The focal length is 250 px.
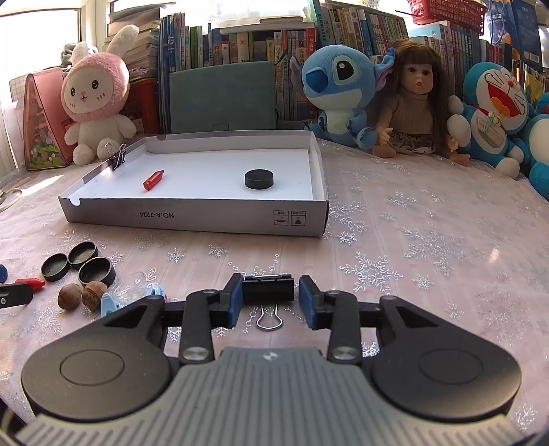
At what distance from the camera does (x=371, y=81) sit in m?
0.353

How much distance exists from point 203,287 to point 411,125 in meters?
0.443

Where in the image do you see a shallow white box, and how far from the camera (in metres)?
[192, 219], 0.219 metres

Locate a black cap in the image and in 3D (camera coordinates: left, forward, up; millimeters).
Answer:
(259, 179), at (13, 286, 44)

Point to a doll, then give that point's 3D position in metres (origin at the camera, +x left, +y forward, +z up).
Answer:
[415, 99], at (-0.265, 0.378, 0.217)

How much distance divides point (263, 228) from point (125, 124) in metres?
0.434

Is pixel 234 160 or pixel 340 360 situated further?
pixel 234 160

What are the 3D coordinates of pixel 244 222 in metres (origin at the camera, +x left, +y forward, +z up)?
(0.023, 0.215, -0.003)

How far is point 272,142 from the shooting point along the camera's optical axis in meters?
0.399

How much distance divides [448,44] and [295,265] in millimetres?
608

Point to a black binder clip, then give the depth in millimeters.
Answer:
[268,290], 150 millimeters

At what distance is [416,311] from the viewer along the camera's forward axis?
73 mm

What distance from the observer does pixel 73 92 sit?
34.8cm

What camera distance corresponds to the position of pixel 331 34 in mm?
458

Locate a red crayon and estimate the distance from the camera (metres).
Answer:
(153, 180), 0.303 metres

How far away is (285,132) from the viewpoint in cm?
39.2

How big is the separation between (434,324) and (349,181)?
26.4 cm

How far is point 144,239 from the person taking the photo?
21.8cm

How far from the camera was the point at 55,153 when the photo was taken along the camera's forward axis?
16.69 inches

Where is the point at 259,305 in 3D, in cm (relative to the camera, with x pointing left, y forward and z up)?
(0.7, 15.1, -5.4)

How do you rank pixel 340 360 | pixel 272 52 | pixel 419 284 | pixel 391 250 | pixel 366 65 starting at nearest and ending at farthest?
1. pixel 340 360
2. pixel 419 284
3. pixel 391 250
4. pixel 366 65
5. pixel 272 52

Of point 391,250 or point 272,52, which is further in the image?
point 272,52
